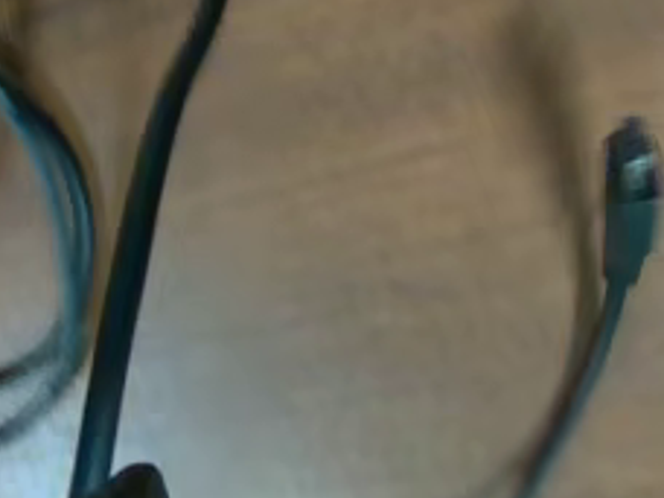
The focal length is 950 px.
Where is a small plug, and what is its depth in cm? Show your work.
Position in the image: (630, 190)
Opposite edges: (630, 284), (636, 118)
Apparent size = sqrt((636 - 630)**2 + (284 - 118)**2) = 166 px
Physical size ~ 4.5 cm
Distance = focal length * physical size / apparent size = 950 * 4.5 / 166 = 25.8 cm
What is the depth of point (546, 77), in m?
0.248
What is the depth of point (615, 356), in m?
0.263
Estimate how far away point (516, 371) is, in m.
0.272
